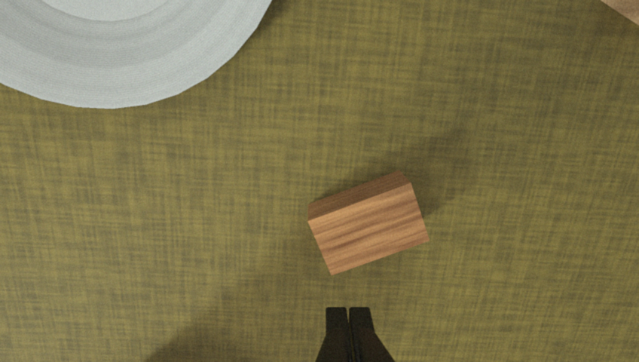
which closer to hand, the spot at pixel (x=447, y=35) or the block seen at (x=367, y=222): block seen at (x=367, y=222)
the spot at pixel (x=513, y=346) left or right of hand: right
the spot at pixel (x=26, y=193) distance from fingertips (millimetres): 200
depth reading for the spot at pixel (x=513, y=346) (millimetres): 248
